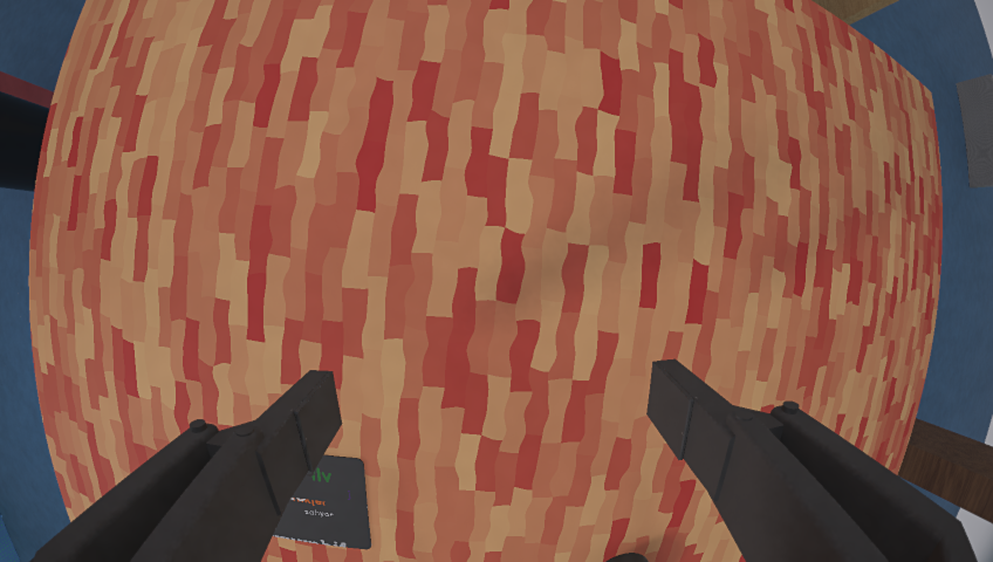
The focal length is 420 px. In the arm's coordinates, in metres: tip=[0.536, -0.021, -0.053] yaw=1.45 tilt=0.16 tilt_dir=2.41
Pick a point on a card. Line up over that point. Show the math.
Card: pixel (329, 506)
Where the gripper would land: (483, 363)
Error right in the image ≈ -0.075 m
Error up in the image ≈ -0.071 m
Image right, in the arm's axes = (cos(yaw), sin(yaw)) = (cos(1.45), sin(1.45)) = (0.121, 0.993)
Image up, in the arm's axes = (-sin(yaw), cos(yaw)) = (-0.993, 0.121)
Move = error right × image right + error up × image up = -0.075 × (0.121, 0.993) + (-0.071) × (-0.993, 0.121) = (0.061, -0.083) m
Target = tip + move = (0.536, -0.021) + (0.061, -0.083) = (0.597, -0.104) m
Length of the move = √(0.061² + (-0.083)²) = 0.103 m
Already lined up (within 0.02 m)? 0.103 ≥ 0.02, so no
